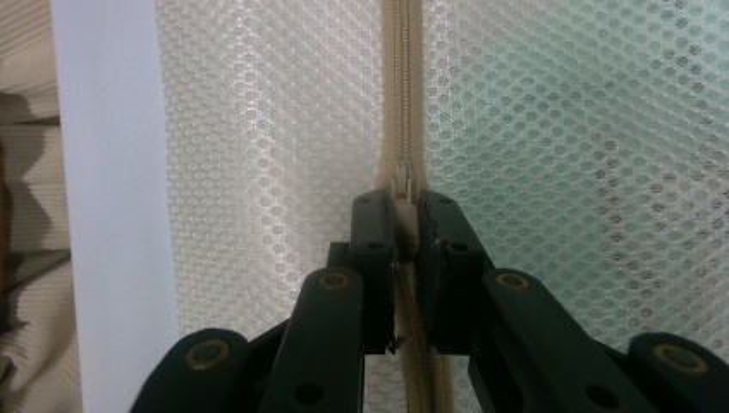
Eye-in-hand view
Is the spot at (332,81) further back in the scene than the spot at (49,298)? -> No
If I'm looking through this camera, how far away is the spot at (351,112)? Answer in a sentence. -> The estimated depth of the spot at (351,112) from the camera is 11.0 centimeters.
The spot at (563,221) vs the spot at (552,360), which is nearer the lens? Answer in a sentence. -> Weighing the spot at (563,221) against the spot at (552,360) for camera distance, the nearer is the spot at (552,360).
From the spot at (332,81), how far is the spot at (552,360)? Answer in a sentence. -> The 3D distance between the spot at (332,81) and the spot at (552,360) comes to 9.9 centimeters.
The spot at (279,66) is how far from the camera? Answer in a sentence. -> The spot at (279,66) appears at a camera distance of 12.0 centimeters.
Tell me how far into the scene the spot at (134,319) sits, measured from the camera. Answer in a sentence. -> The spot at (134,319) sits 13.0 centimeters from the camera.
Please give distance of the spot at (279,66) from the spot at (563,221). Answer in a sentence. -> The distance from the spot at (279,66) to the spot at (563,221) is 10.3 centimeters.
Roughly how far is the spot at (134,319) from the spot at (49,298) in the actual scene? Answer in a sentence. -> The distance of the spot at (134,319) from the spot at (49,298) is about 12.1 centimeters.
